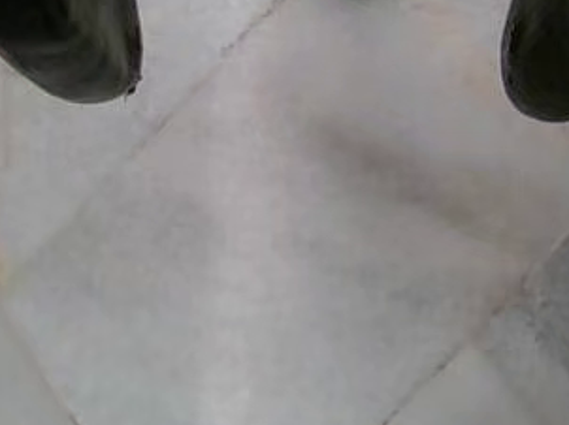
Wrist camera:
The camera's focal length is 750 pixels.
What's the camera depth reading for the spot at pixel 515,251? 64.3 centimeters
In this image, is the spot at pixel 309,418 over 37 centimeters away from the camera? Yes
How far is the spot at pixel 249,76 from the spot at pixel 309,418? 30.0 centimeters
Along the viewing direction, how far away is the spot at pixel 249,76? 62.8 centimeters
